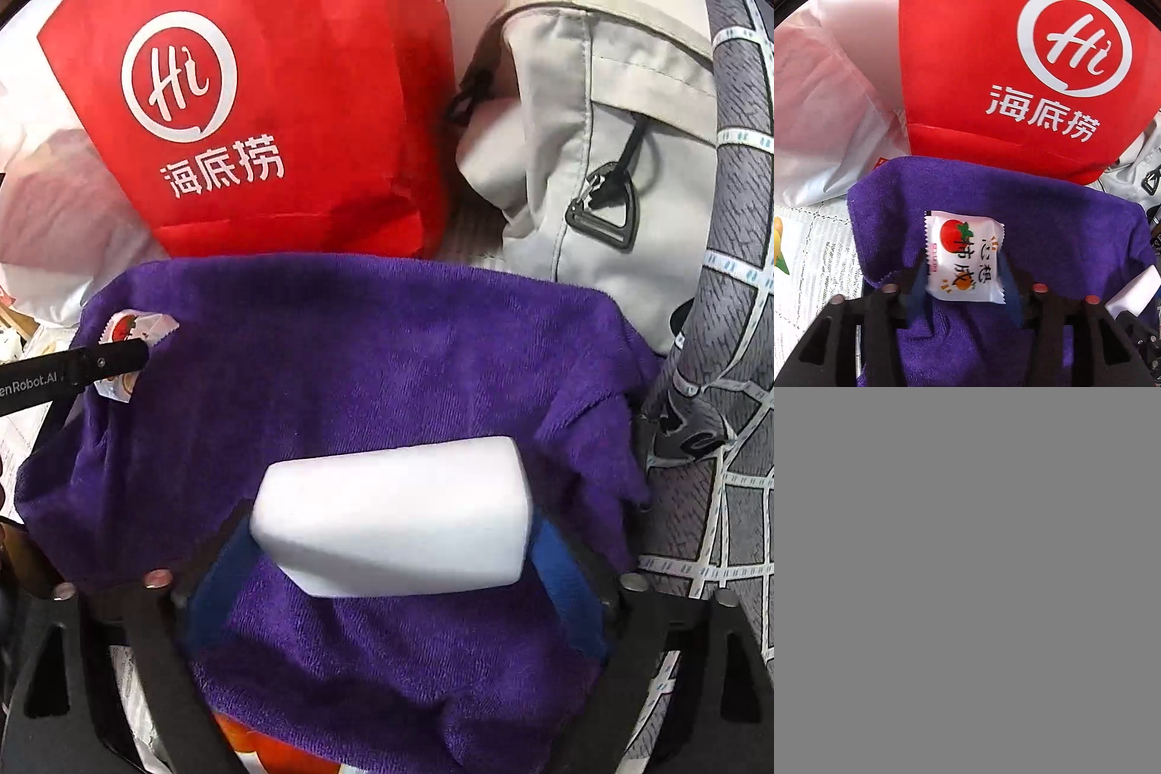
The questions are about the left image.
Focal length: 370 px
Given the pale backpack at (585, 150) and the plain white foam block at (395, 513), the farther one from the lens is the pale backpack.
Pixel (705, 308) is at a depth of 8 cm.
Comparing pixel (204, 342) with pixel (266, 448), the nearer to the camera is pixel (266, 448).
Depth comparison of pixel (119, 252) and pixel (611, 594): the farther is pixel (119, 252).
In this image, the depth of pixel (545, 620) is roughly 11 cm.
Taking depth into account, the pale backpack at (585, 150) and the plain white foam block at (395, 513) are 17 cm apart.
The scene depth at pixel (507, 104) is 14 cm.
